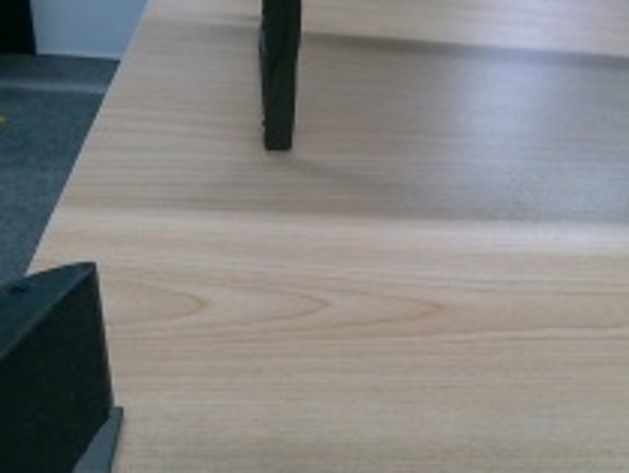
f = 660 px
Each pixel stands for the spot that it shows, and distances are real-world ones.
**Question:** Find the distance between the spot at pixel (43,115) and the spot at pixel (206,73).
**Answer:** around 148 centimeters

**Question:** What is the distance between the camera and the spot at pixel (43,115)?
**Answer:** around 170 centimeters

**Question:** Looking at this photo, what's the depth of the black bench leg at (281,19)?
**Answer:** around 27 centimeters

